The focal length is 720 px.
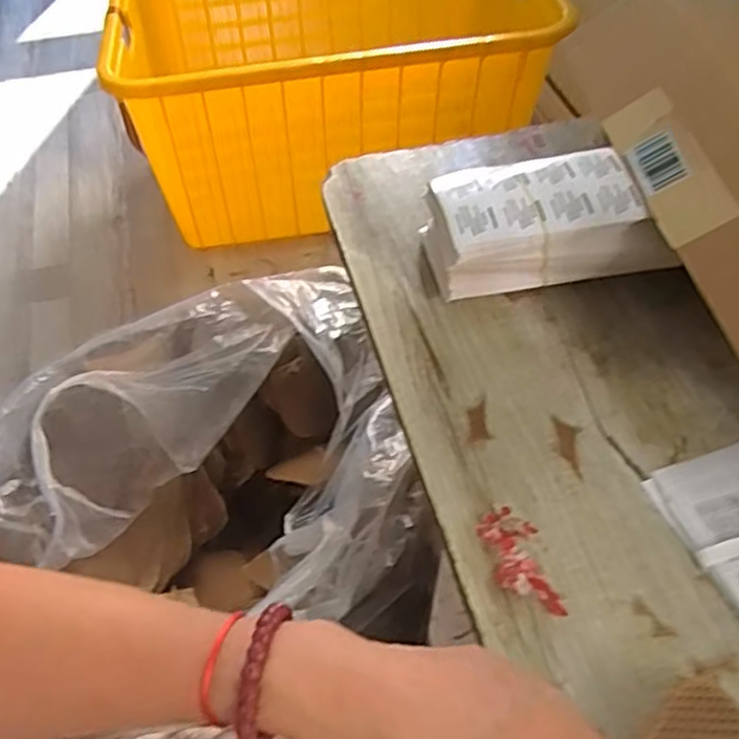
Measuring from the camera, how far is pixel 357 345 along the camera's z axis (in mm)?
791

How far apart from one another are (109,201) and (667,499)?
55.26 inches

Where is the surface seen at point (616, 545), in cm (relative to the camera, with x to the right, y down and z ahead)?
(15.1, 10.8, 46.1)

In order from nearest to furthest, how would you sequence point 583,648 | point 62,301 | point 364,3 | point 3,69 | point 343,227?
1. point 583,648
2. point 343,227
3. point 62,301
4. point 364,3
5. point 3,69

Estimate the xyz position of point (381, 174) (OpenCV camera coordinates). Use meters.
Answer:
(0.009, -0.182, 0.670)

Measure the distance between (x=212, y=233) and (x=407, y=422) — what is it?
100.0 centimetres

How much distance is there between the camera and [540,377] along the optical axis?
1.768 feet

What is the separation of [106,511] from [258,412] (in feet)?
0.696

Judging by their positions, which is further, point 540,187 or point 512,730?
point 540,187

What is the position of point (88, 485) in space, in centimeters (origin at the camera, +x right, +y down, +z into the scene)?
(-30.3, 12.5, 75.4)

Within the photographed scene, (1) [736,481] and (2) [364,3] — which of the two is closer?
(1) [736,481]

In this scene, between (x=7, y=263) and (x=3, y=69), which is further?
(x=3, y=69)

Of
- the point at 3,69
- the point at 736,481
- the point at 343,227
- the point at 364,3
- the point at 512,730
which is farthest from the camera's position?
the point at 3,69

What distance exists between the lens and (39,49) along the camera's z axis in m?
2.045

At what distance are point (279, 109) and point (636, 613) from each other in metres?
0.974

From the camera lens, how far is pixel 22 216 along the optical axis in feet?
4.994

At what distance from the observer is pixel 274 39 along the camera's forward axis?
61.39 inches

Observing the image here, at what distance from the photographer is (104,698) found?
28.9cm

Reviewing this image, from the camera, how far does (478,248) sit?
20.13 inches

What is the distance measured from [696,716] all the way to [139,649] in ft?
0.903

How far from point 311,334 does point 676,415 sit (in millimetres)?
356

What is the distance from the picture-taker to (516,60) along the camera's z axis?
1160 mm

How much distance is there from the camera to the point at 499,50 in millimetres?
1154
